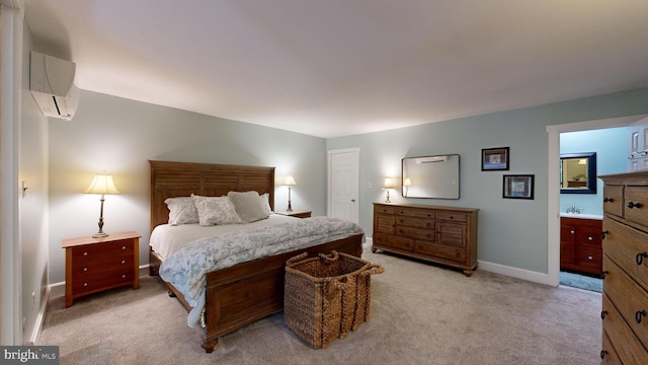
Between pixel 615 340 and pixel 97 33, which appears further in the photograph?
pixel 97 33

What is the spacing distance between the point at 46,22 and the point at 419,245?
15.1 feet

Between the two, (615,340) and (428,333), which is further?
(428,333)

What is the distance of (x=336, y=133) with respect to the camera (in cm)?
538

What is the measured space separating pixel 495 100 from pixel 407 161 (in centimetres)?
170

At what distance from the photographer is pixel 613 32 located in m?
1.75

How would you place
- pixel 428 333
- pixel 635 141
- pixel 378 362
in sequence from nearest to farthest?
pixel 378 362, pixel 428 333, pixel 635 141

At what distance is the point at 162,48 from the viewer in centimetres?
202

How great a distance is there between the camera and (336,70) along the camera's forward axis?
93.7 inches

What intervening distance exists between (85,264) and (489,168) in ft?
16.9

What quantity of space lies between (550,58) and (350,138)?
12.0ft

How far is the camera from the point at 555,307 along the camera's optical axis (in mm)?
2664

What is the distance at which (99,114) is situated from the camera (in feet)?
10.1

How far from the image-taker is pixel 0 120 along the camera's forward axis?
130 cm

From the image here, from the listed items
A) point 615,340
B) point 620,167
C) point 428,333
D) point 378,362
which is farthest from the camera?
point 620,167

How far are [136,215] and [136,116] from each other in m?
1.30

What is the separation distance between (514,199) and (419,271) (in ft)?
5.47

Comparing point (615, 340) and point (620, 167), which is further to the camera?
point (620, 167)

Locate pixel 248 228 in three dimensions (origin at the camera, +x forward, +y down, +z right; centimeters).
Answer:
(272, 49, -81)

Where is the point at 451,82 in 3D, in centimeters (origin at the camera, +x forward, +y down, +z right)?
(264, -104, 132)

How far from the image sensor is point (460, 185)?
4059 millimetres

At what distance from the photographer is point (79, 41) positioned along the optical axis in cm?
195

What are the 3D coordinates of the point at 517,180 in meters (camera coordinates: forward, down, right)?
(3.53, -0.02, 2.69)
